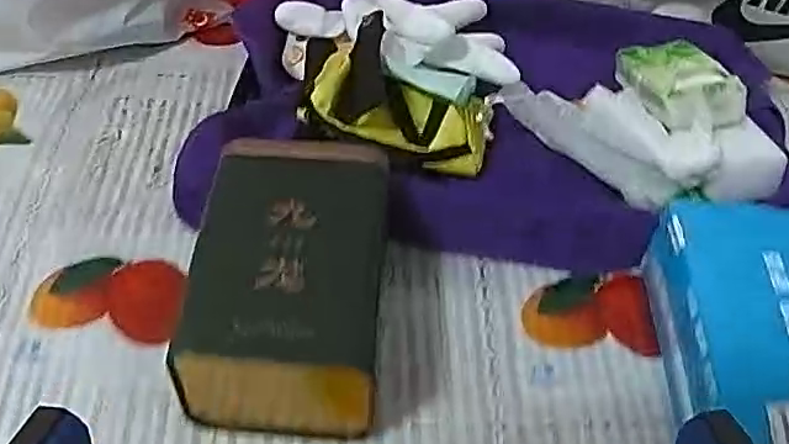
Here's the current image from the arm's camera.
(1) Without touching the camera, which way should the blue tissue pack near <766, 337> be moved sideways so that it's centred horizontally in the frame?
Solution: Left
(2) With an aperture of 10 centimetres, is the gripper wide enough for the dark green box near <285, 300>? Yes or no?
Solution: Yes
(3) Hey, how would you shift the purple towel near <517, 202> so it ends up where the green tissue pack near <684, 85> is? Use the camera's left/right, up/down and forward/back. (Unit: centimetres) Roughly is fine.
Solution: Right: 11 centimetres; up: 7 centimetres; forward: 4 centimetres
